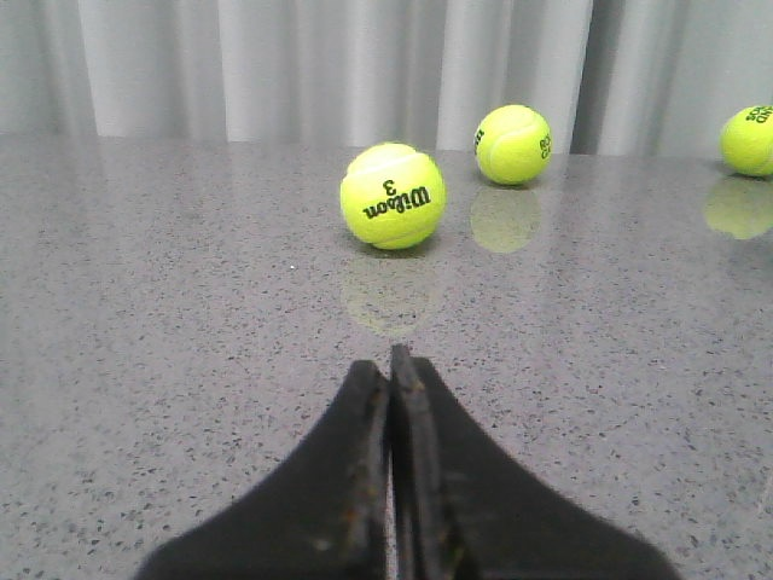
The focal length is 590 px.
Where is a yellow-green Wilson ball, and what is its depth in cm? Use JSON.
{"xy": [747, 133], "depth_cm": 54.5}
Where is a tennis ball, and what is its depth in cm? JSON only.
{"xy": [393, 187], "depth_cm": 35.8}
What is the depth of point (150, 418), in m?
0.24
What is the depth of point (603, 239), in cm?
41.7
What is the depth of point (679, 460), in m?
0.22
